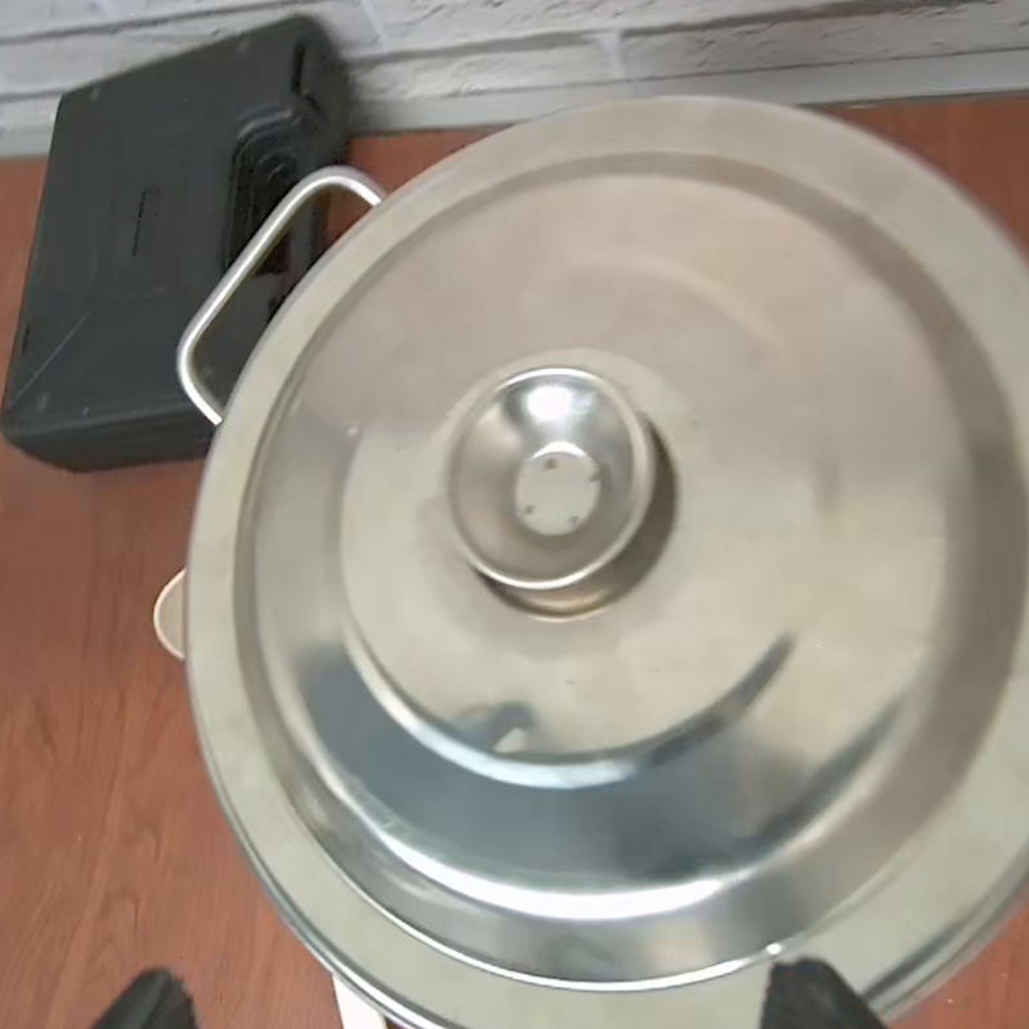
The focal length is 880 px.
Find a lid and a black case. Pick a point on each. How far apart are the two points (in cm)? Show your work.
Lid: pixel (655, 545), depth ~ 22.2 cm
Black case: pixel (193, 135), depth ~ 50.4 cm
Gap across the image ~ 30.1 cm
Depth gap = 50.4 - 22.2 = 28.2 cm
Total distance = sqrt(gap across the image**2 + depth gap**2) = sqrt(30.1**2 + 28.2**2) = 41.2 cm
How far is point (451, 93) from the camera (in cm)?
52.1
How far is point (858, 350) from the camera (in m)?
0.22
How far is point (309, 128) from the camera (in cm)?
48.8
